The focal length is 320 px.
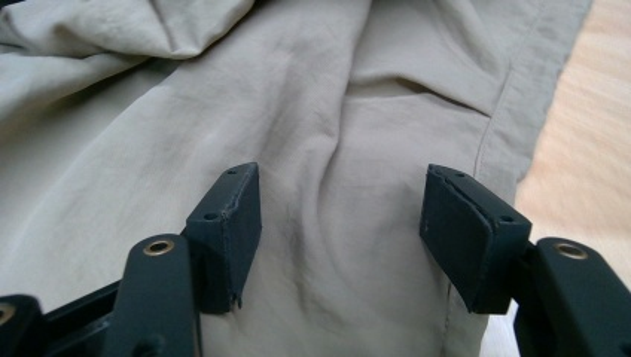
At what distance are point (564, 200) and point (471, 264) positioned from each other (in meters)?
0.071

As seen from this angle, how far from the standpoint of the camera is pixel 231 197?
7.2 cm

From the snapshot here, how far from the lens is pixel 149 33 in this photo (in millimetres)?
114

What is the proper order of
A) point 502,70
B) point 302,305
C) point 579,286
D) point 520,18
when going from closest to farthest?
point 579,286
point 302,305
point 502,70
point 520,18

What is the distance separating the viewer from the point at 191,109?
10.8cm

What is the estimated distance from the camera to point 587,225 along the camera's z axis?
0.358 feet

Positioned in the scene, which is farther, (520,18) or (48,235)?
(520,18)

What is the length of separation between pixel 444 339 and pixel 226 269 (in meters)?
0.055

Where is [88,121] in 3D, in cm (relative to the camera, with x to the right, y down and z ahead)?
(-8.2, -2.1, 11.6)

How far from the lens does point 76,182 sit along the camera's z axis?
0.318 feet

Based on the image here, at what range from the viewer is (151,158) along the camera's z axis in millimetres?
100

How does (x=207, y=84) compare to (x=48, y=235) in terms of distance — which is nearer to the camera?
(x=48, y=235)

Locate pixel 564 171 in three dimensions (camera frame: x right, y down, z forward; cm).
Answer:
(9.3, -0.2, 11.9)

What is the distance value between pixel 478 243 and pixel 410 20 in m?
0.113

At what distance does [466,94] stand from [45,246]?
144mm

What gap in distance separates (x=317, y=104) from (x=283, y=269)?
5.7 cm

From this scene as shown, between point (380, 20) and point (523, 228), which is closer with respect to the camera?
point (523, 228)

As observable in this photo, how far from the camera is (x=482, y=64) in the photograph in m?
0.130

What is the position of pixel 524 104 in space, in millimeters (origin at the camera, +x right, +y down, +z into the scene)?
(76, -27, 117)

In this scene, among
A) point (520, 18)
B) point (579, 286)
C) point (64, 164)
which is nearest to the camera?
point (579, 286)

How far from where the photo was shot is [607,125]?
13.0 cm

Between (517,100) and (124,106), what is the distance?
0.477ft

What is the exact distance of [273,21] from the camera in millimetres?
128
